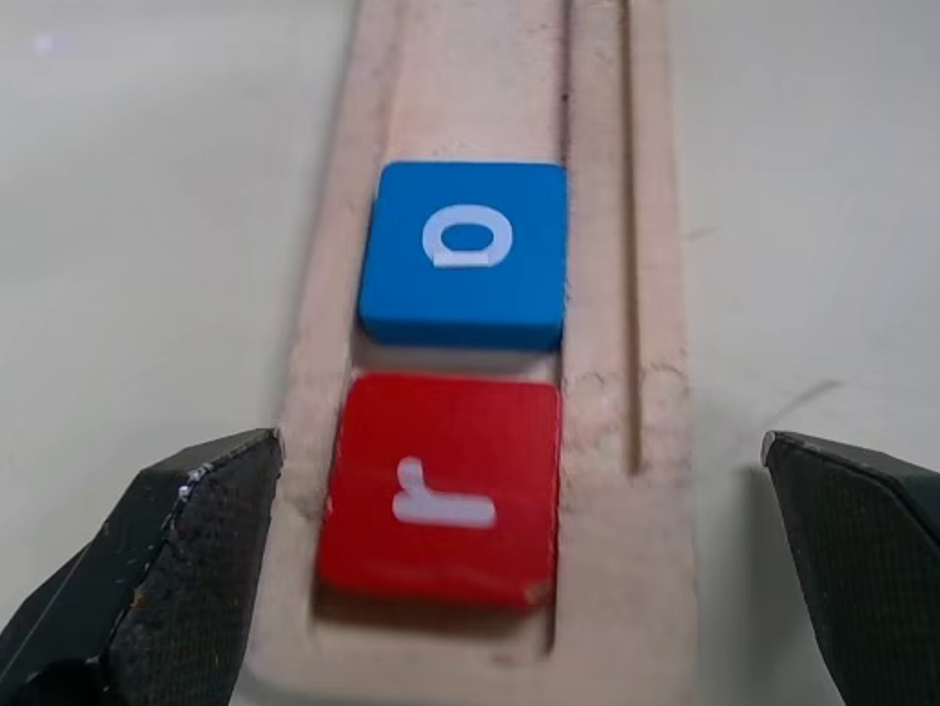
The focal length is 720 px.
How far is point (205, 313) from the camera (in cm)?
11.5
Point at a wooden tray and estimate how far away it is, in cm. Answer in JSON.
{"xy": [641, 567], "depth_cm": 9.6}
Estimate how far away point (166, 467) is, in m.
0.079
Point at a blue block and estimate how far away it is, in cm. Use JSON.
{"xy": [463, 254], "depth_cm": 11.2}
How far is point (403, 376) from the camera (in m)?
0.104
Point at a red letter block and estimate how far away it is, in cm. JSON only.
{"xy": [443, 489], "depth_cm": 9.7}
